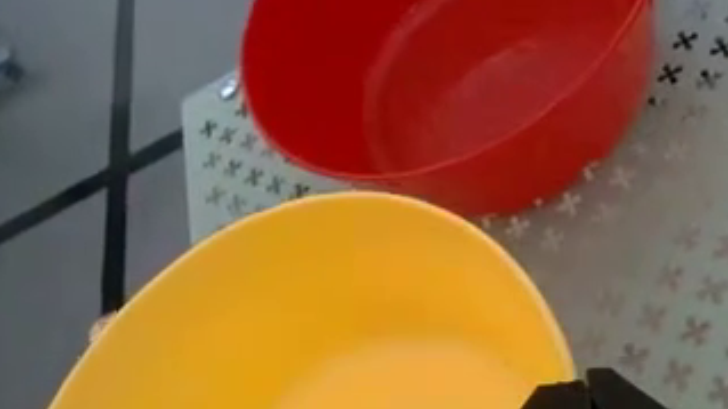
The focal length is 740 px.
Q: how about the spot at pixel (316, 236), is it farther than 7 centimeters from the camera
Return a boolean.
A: true
